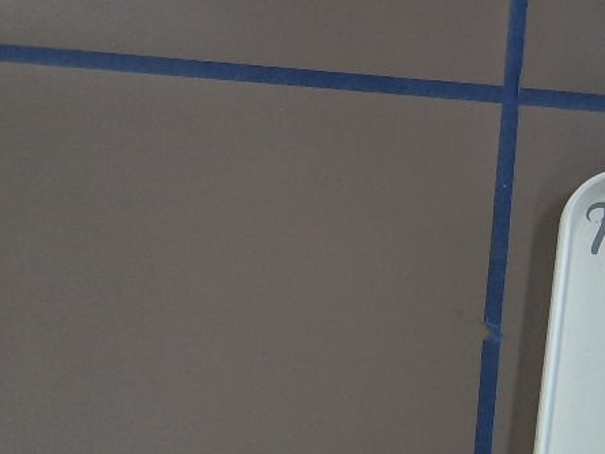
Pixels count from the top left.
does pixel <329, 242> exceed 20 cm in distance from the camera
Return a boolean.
True
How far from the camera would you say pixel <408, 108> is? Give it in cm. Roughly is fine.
36
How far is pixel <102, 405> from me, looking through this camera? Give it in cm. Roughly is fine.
36
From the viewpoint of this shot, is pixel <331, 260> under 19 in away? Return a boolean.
True
